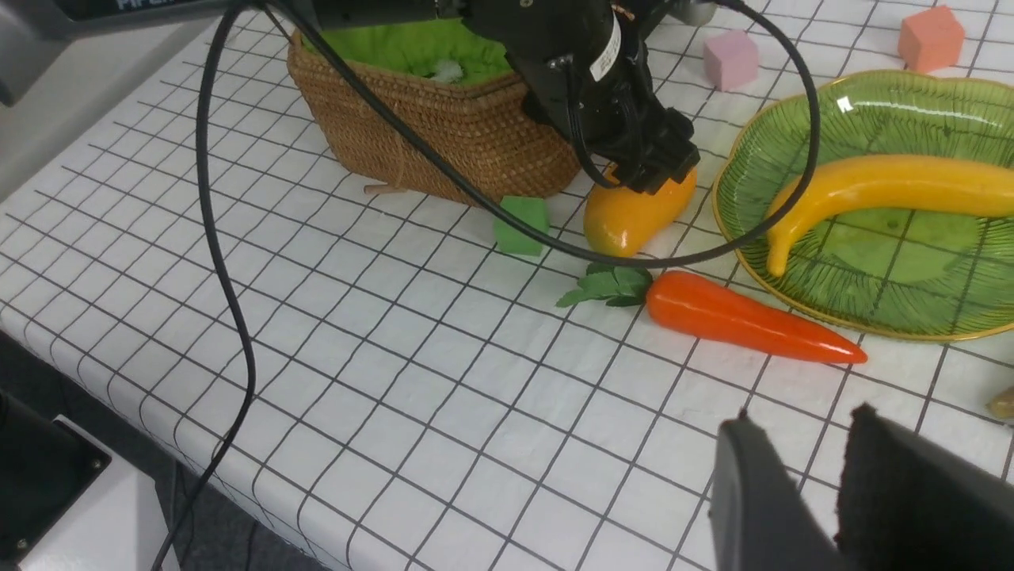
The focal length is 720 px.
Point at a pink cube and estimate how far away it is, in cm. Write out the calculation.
Pixel: (730, 59)
Edges: (721, 33), (740, 85)
Size in pixels = √((740 − 721)² + (85 − 33)²) = 55 px
Actual size ≈ 5.2 cm
Depth = focal length × actual size / size in pixels = 720 × 5.2 / 55 = 68.1 cm
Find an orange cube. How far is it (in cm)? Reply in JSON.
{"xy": [931, 36], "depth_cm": 59.1}
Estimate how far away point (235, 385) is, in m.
0.580
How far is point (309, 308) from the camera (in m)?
0.616
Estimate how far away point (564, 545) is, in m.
0.447
